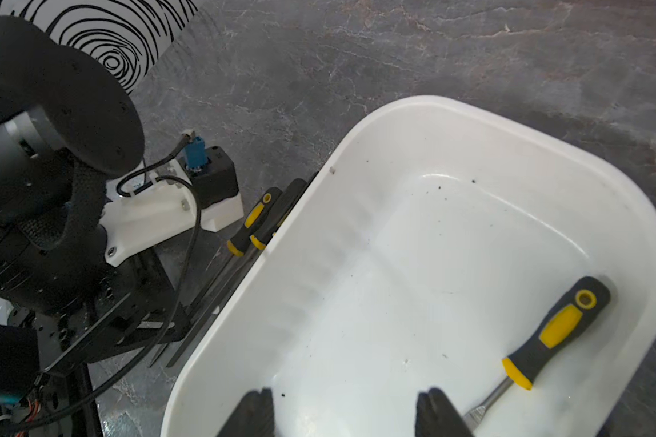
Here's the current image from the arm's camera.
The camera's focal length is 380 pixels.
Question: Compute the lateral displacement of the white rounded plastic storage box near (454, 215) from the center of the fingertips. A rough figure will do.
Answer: 3 inches to the right

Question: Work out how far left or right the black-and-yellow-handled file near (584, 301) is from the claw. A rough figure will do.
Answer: 5 inches to the right

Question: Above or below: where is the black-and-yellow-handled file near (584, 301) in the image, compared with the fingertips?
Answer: above

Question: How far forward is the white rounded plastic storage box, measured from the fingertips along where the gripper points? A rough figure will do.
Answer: about 6 inches

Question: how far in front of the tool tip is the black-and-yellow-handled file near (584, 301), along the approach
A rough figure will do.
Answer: about 3 inches

